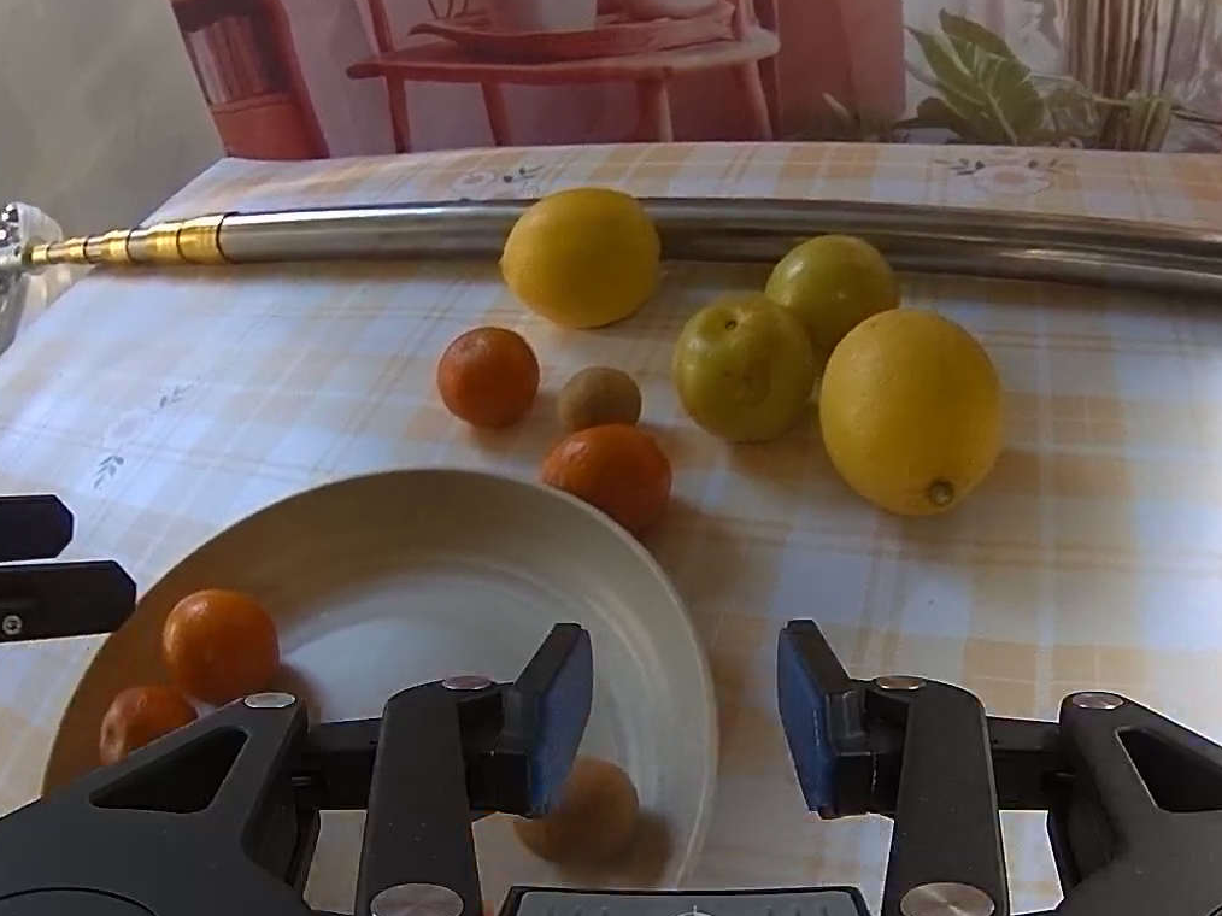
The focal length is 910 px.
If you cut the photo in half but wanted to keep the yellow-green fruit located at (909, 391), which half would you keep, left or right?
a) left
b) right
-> b
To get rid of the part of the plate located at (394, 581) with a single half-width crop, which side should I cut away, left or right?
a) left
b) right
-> a
